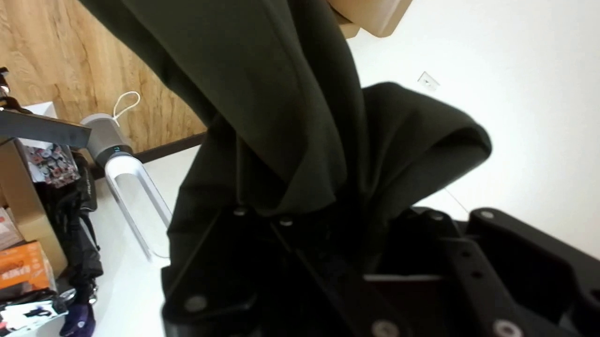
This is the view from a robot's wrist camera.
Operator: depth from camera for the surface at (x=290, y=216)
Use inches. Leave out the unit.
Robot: 5.1
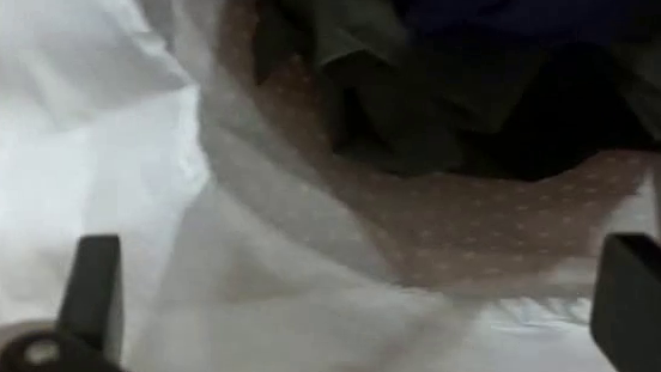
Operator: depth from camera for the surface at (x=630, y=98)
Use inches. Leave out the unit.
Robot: 19.7
